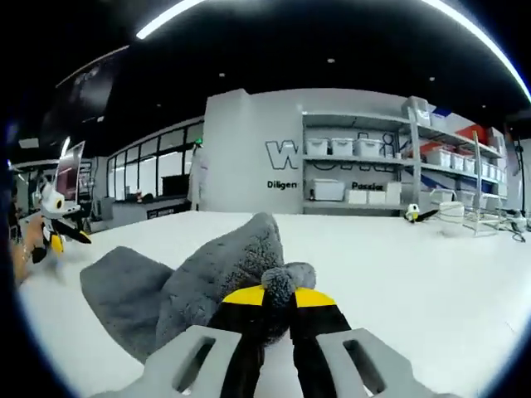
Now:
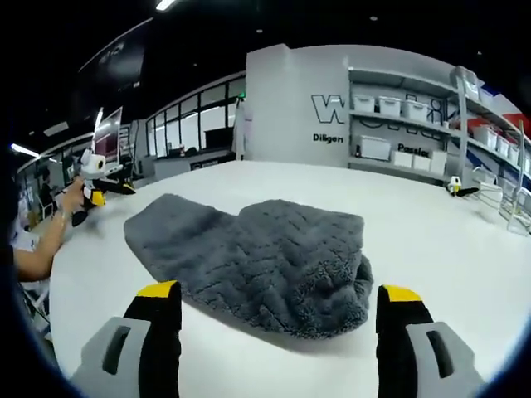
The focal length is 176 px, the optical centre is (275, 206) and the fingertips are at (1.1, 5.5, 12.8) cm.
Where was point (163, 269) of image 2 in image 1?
[119, 327]
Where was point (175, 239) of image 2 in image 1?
[129, 297]
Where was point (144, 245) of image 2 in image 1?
[100, 302]
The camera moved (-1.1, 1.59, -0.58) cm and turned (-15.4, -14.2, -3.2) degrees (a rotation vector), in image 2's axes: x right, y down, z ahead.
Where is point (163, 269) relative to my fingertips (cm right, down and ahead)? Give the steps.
In image 1: (119, 327)
Lens distortion: too large to triangulate
Depth ≈ 17.9 cm
Right of the camera ≈ -14.0 cm
Down from the camera ≈ 8.0 cm
From the fingertips = (right, down, depth) − fingertips = (-14.0, 8.0, 17.9) − (1.1, 5.5, 12.8) = (-15.1, 2.5, 5.1) cm
Would closing now pinch that exact spot? no
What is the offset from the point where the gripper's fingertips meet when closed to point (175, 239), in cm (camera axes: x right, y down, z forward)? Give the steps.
In image 1: (129, 297)
Lens distortion: too large to triangulate
Depth ≈ 22.5 cm
Right of the camera ≈ -14.6 cm
Down from the camera ≈ 4.8 cm
From the fingertips = (right, down, depth) − fingertips = (-14.6, 4.8, 22.5) − (1.1, 5.5, 12.8) = (-15.7, -0.7, 9.7) cm
Would closing now pinch that exact spot? no
